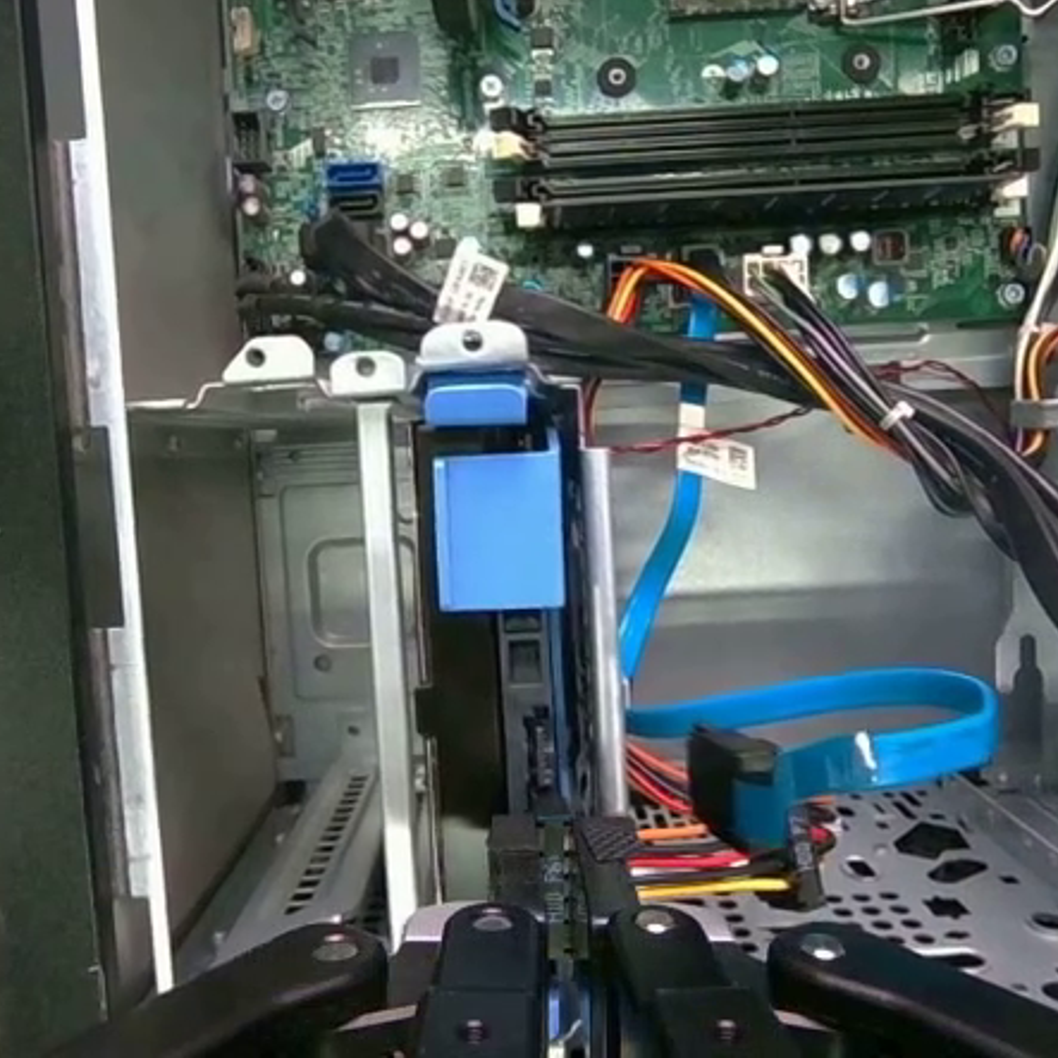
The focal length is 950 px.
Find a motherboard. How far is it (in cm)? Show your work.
Position in the image: (583, 91)
Opposite edges: (235, 118), (1035, 118)
Size in pixels = 1035 − 235 = 800 px
Actual size ≈ 23.7 cm
Depth = focal length × actual size / size in pixels = 950 × 23.7 / 800 = 28.1 cm
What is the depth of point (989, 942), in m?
0.22
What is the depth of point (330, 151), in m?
0.29
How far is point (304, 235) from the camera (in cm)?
26.3
